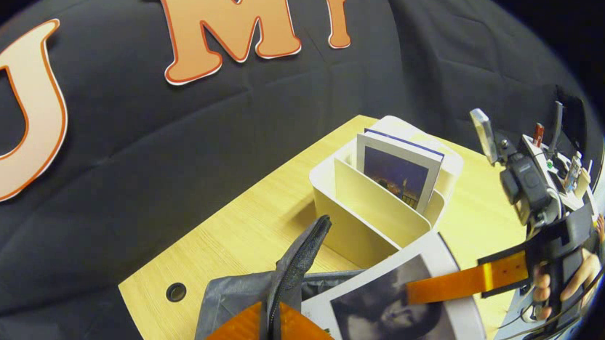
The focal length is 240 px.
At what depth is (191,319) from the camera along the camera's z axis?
33.8 cm

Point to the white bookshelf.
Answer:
[361, 214]

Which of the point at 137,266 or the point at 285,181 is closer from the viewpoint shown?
the point at 137,266

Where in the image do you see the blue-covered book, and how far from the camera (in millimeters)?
(400,173), 409 millimeters

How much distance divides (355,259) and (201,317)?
0.340 metres

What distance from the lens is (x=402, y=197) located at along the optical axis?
43.2 cm

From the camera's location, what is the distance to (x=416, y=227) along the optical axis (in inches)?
15.19

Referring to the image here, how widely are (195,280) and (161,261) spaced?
0.126 m

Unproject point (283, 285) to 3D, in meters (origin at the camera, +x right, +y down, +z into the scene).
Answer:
(-0.010, 0.082, 0.129)

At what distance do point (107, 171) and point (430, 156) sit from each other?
56.5 centimetres

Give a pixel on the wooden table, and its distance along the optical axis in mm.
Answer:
(236,235), 530 mm

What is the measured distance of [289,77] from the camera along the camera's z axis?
59.2 centimetres

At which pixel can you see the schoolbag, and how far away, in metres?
[229,293], 0.363 metres

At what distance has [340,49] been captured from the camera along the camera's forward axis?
0.720 meters

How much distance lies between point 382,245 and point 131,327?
629 mm

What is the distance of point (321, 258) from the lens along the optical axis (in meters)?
0.473

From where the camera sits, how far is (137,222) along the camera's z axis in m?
0.402

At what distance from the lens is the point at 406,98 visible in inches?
47.88

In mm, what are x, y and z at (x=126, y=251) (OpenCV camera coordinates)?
(-407, 200, 391)

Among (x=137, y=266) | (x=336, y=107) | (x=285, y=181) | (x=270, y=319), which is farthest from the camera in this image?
(x=336, y=107)

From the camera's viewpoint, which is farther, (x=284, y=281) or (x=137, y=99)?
(x=137, y=99)
